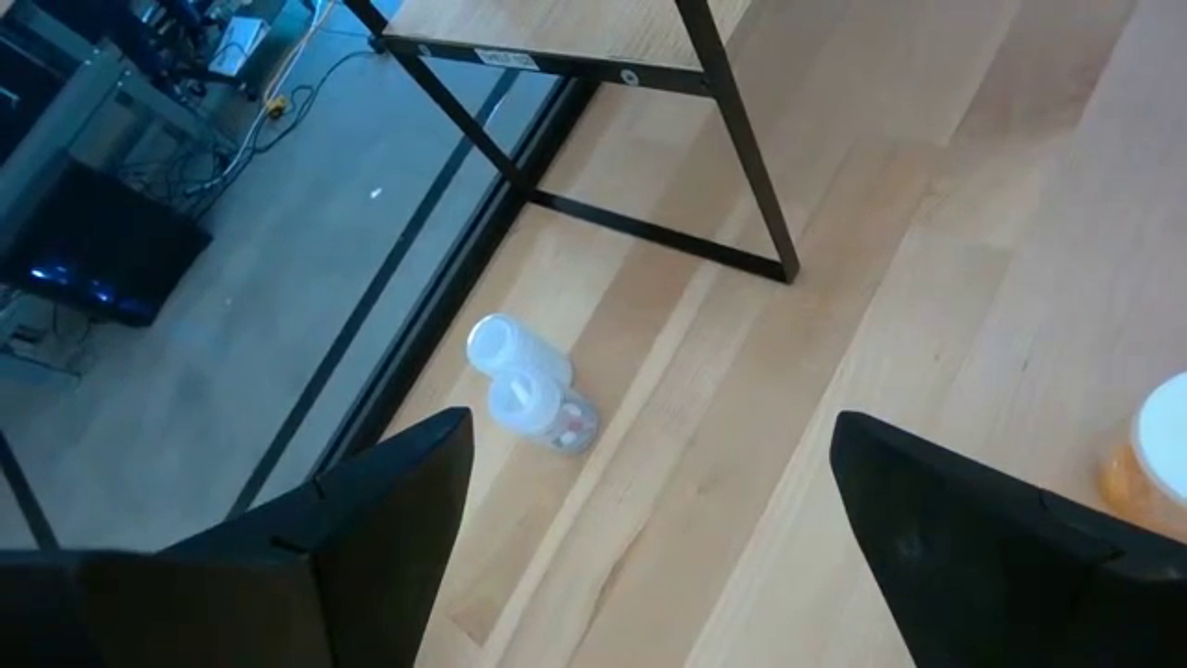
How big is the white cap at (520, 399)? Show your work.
Physical size: about 3.7 cm
Opposite edges: (489, 389), (560, 412)
Apparent size = sqrt((560 - 489)^2 + (412 - 389)^2) = 75 px
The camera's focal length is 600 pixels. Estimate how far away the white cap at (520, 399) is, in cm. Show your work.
Depth = focal length * physical size / apparent size = 600 * 3.7 / 75 = 29.6 cm
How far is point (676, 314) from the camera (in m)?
0.34
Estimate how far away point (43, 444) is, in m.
2.41
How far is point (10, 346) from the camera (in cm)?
249.3
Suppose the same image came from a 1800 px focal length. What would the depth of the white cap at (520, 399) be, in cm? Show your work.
Depth = focal length * physical size / apparent size = 1800 * 3.7 / 75 = 88.8 cm
